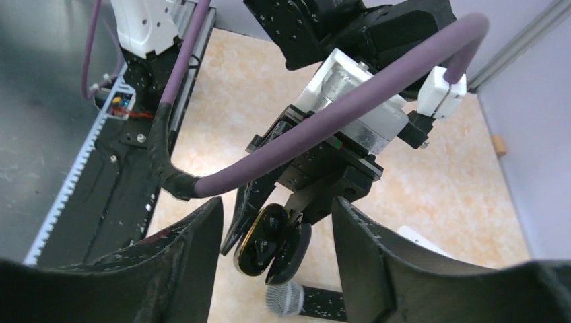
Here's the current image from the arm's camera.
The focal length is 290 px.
How close are the fingertips to the microphone, distance-wise in millimeters?

289

